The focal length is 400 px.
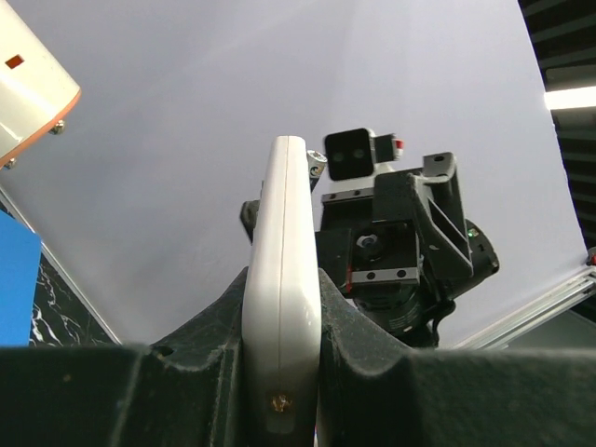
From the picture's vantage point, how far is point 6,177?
2.314 ft

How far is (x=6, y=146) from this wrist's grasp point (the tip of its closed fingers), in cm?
35.3

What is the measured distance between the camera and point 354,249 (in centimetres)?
29.3

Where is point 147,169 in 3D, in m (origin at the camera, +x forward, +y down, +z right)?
(0.731, -0.098, -0.275)

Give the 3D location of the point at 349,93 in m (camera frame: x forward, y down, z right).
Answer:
(0.734, -0.236, 0.094)

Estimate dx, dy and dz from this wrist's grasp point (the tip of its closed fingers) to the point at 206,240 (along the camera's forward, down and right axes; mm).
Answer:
(630, 14, -173)

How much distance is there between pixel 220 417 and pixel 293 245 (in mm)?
45

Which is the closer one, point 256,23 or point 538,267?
point 256,23

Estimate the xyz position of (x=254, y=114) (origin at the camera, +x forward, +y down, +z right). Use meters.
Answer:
(0.728, -0.197, -0.078)

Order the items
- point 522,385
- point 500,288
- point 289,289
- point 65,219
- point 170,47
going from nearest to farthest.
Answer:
point 522,385 → point 289,289 → point 170,47 → point 65,219 → point 500,288

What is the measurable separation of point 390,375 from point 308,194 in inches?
3.77

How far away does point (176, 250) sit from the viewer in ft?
2.548

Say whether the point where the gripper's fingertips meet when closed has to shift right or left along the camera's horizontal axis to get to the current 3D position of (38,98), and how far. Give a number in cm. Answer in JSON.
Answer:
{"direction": "left", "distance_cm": 24.8}

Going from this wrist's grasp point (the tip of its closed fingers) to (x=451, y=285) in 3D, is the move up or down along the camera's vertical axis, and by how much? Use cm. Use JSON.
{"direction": "down", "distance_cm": 3.3}

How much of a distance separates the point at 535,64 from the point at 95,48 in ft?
2.607

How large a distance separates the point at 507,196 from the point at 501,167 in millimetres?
67

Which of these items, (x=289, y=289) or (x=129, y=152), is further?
(x=129, y=152)

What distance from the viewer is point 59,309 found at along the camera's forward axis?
628 mm

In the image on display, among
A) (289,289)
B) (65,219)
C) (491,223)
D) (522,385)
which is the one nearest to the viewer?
(522,385)

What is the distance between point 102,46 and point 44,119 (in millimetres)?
360

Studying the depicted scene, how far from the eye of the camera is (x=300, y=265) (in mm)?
93

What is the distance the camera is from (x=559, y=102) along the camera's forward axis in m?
2.191

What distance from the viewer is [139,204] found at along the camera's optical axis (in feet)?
2.446

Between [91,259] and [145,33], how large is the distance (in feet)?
1.390

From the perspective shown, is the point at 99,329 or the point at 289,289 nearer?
the point at 289,289

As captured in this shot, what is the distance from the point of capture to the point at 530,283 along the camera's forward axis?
0.906 m

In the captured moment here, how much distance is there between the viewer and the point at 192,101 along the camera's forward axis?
710 millimetres
